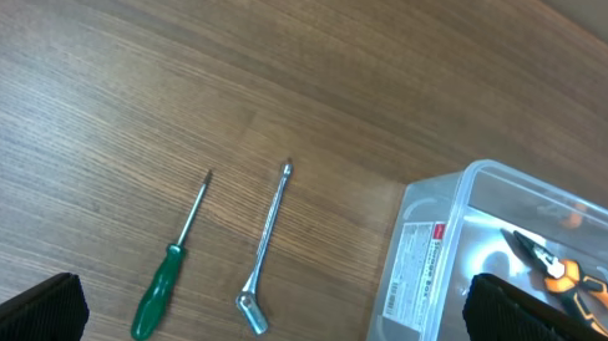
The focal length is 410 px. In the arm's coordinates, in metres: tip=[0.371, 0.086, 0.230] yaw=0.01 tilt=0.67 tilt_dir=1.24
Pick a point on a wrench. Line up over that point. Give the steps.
Wrench: pixel (246, 299)
Spot straight below the gripper: (199, 238)
Offset right in the image ≈ 0.039 m
Offset up in the image ≈ -0.048 m
Image right, in the arm's axes = (cos(yaw), sin(yaw)) = (cos(0.01), sin(0.01)) = (1.000, 0.010)
Image up, in the arm's axes = (-sin(yaw), cos(yaw)) = (-0.010, 1.000)
Move = offset right × image right + offset up × image up = 0.039 × (1.000, 0.010) + (-0.048) × (-0.010, 1.000) = (0.039, -0.048) m
New position = tip + move = (0.371, 0.086) + (0.039, -0.048) = (0.410, 0.038) m
Length of the move = √(0.039² + (-0.048)²) = 0.062 m
Already lined up (within 0.02 m)? 0.062 ≥ 0.02, so no
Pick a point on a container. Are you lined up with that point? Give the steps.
Container: pixel (425, 284)
Spot straight below the gripper: (199, 238)
Offset right in the image ≈ 0.155 m
Offset up in the image ≈ -0.029 m
Image right, in the arm's axes = (cos(yaw), sin(yaw)) = (cos(0.01), sin(0.01)) = (1.000, 0.010)
Image up, in the arm's axes = (-sin(yaw), cos(yaw)) = (-0.010, 1.000)
Move = offset right × image right + offset up × image up = 0.155 × (1.000, 0.010) + (-0.029) × (-0.010, 1.000) = (0.155, -0.027) m
New position = tip + move = (0.371, 0.086) + (0.155, -0.027) = (0.526, 0.059) m
Length of the move = √(0.155² + (-0.027)²) = 0.157 m
Lined up (within 0.02 m)? 0.157 ≥ 0.02, so no
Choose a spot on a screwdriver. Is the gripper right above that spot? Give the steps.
Screwdriver: pixel (155, 300)
Spot straight below the gripper: (199, 238)
Offset right in the image ≈ -0.031 m
Offset up in the image ≈ -0.046 m
Image right, in the arm's axes = (cos(yaw), sin(yaw)) = (cos(0.01), sin(0.01)) = (1.000, 0.010)
Image up, in the arm's axes = (-sin(yaw), cos(yaw)) = (-0.010, 1.000)
Move = offset right × image right + offset up × image up = -0.031 × (1.000, 0.010) + (-0.046) × (-0.010, 1.000) = (-0.031, -0.046) m
New position = tip + move = (0.371, 0.086) + (-0.031, -0.046) = (0.340, 0.040) m
Length of the move = √((-0.031)² + (-0.046)²) = 0.055 m
Lined up (within 0.02 m)? 0.055 ≥ 0.02, so no
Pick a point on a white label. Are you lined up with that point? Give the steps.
White label: pixel (415, 260)
Spot straight below the gripper: (199, 238)
Offset right in the image ≈ 0.163 m
Offset up in the image ≈ -0.015 m
Image right, in the arm's axes = (cos(yaw), sin(yaw)) = (cos(0.01), sin(0.01)) = (1.000, 0.010)
Image up, in the arm's axes = (-sin(yaw), cos(yaw)) = (-0.010, 1.000)
Move = offset right × image right + offset up × image up = 0.163 × (1.000, 0.010) + (-0.015) × (-0.010, 1.000) = (0.163, -0.013) m
New position = tip + move = (0.371, 0.086) + (0.163, -0.013) = (0.534, 0.073) m
Length of the move = √(0.163² + (-0.013)²) = 0.164 m
Lined up (within 0.02 m)? 0.164 ≥ 0.02, so no
